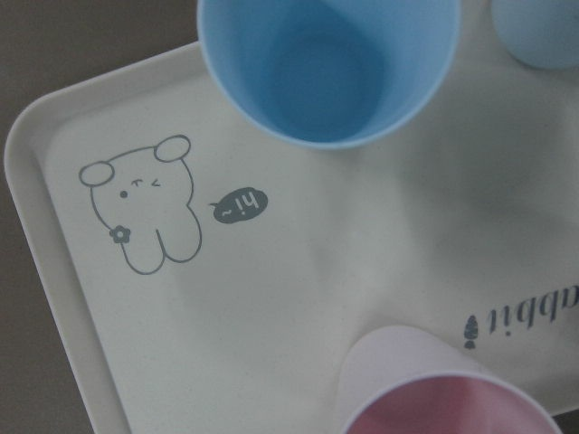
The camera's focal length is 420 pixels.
Prompt: If I drew a straight line from the surface at (349, 92) to the surface at (112, 146), how long would it be? Write numbers in words.
Response: twelve centimetres

Prompt: Compute the norm of the vector from the surface at (340, 419) to the surface at (212, 172). Write numbers in words.
Response: thirteen centimetres

Prompt: Estimate the true distance between the surface at (62, 407) and the surface at (12, 178). Write numbers in words.
Response: twelve centimetres

